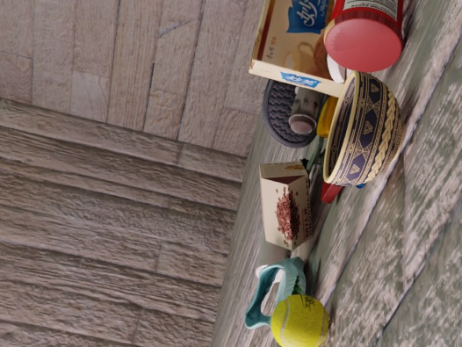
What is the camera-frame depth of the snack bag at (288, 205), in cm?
122.3
